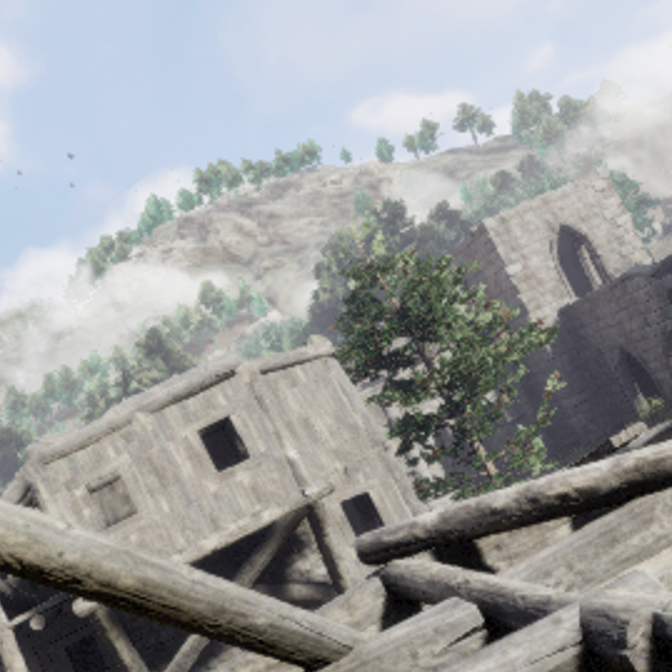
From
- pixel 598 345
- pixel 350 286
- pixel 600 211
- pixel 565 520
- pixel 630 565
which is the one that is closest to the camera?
pixel 630 565

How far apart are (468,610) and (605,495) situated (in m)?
2.17

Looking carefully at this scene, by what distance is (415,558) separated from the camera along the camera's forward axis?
29.8 ft

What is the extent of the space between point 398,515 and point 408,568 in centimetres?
961

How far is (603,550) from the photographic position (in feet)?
23.0

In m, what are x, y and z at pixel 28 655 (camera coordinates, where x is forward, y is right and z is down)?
(17.67, -7.29, 7.60)

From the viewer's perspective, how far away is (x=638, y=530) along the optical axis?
281 inches

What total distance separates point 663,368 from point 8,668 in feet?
76.2

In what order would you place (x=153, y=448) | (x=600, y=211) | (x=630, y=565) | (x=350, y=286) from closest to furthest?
(x=630, y=565) < (x=153, y=448) < (x=600, y=211) < (x=350, y=286)

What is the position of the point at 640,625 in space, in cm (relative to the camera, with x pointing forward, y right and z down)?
(460, 172, 168)

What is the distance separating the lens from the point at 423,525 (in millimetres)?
9167

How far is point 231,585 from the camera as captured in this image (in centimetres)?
598

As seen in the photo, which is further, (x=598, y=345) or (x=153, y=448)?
(x=598, y=345)

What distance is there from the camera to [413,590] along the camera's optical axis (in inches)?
320

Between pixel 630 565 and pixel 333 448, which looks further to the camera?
pixel 333 448

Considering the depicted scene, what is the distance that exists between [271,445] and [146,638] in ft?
16.6

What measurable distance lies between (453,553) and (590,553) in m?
2.48

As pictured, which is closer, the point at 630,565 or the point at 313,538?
the point at 630,565

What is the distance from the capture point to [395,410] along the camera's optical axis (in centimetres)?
3326

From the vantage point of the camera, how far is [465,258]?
36.2m

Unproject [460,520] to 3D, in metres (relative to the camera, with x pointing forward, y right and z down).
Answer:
(8.85, 1.35, 2.09)

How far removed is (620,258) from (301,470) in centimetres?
2367

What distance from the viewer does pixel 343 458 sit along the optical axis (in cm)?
1785
